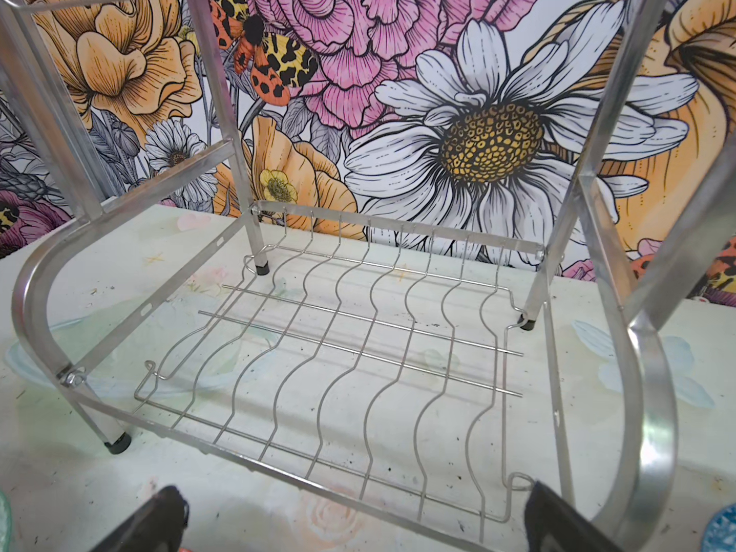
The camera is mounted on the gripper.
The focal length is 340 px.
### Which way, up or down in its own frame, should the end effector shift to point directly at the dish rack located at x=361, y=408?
Down

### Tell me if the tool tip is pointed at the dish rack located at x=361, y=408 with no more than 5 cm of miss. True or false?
False

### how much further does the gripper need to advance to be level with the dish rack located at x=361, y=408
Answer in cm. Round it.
About 17 cm

